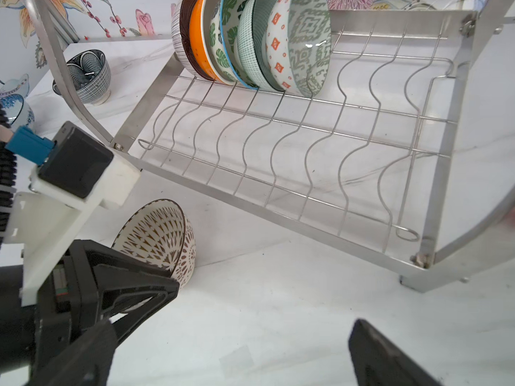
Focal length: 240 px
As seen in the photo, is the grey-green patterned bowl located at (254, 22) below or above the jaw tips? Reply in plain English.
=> In the photo, the grey-green patterned bowl located at (254, 22) is above the jaw tips.
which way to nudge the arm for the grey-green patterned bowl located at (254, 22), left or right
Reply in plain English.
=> Relative to the gripper, the grey-green patterned bowl located at (254, 22) is on the right.
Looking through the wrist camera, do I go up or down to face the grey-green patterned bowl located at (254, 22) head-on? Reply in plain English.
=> Per the wrist feed, pointing the jaws at the grey-green patterned bowl located at (254, 22) needs a move up.
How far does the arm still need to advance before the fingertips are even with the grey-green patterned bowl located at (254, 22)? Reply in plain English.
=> Depth-wise, along the approach, the grey-green patterned bowl located at (254, 22) lies in front of the fingers by 9.9 inches.
